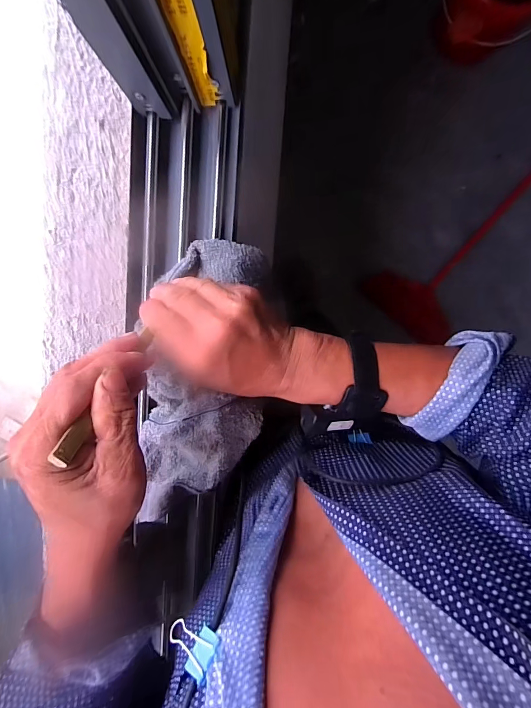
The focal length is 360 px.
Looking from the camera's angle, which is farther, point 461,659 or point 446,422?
point 446,422

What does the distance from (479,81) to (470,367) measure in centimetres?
143.4

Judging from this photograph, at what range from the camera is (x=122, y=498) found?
0.217 metres

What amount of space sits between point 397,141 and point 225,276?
1334mm

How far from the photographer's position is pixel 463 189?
1.335 metres

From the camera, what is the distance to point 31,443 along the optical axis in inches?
7.81

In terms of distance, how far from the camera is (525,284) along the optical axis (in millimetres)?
1539

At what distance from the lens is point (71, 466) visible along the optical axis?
0.202 m

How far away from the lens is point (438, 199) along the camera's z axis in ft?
4.386

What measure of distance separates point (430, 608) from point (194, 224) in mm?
355

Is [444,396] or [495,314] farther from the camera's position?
[495,314]

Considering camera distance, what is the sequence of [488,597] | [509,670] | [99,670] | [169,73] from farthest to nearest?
[169,73], [99,670], [488,597], [509,670]

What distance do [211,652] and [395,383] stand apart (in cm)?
22.6

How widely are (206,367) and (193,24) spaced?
0.232 metres

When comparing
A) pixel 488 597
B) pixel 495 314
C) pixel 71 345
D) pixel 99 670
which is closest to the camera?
pixel 488 597

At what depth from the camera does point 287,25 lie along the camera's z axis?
111.5 cm

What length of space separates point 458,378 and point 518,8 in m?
1.437

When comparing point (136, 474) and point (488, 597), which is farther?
point (136, 474)

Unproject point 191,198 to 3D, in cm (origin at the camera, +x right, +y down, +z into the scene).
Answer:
(-7.5, -15.8, 36.6)

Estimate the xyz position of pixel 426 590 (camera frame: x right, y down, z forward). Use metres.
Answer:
(0.087, 0.127, 0.195)

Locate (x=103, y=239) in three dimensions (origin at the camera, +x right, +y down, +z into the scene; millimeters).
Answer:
(-172, -122, 385)

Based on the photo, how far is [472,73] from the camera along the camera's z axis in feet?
3.986

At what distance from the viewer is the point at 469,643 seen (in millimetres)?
170
